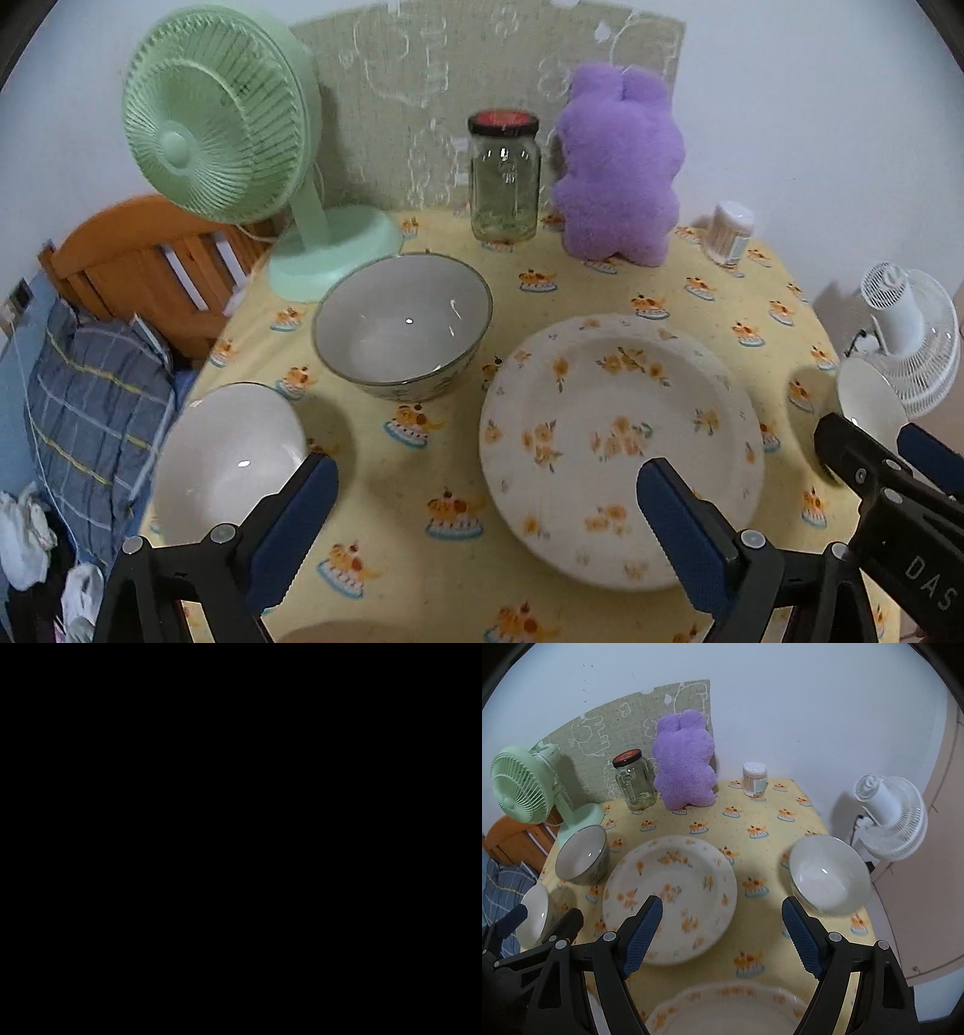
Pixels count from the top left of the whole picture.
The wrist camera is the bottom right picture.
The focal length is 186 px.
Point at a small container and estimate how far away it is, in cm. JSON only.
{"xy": [754, 778], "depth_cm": 38.7}
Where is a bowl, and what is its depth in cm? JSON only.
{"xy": [581, 854], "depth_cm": 29.4}
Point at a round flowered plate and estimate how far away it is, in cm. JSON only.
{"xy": [670, 898], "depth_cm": 27.2}
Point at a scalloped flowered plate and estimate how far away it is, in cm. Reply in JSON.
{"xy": [726, 1009], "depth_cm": 15.4}
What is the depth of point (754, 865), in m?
0.304
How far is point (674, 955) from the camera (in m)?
0.190
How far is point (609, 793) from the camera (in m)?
0.460
